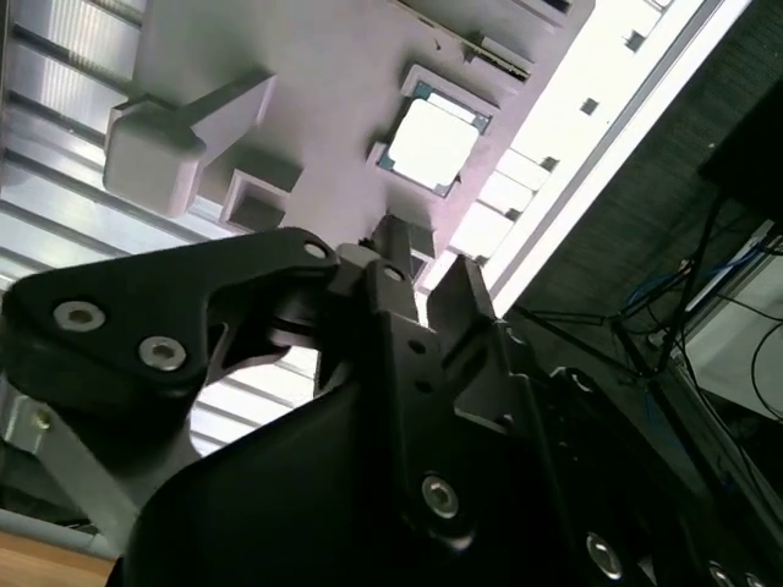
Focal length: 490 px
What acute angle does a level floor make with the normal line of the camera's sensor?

57 degrees

